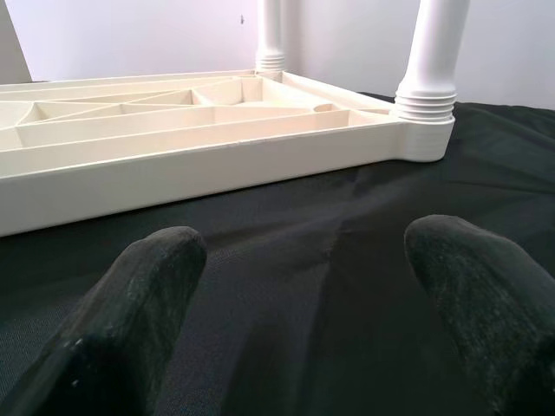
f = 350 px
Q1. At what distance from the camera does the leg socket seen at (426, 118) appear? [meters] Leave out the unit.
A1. 0.263

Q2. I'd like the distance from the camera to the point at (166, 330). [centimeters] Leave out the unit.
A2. 7.6

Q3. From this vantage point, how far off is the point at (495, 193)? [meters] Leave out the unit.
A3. 0.242

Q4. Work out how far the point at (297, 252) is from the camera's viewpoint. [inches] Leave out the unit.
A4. 7.0

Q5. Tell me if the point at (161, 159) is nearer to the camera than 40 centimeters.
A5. yes

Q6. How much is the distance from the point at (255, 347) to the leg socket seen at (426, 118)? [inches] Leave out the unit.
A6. 8.4

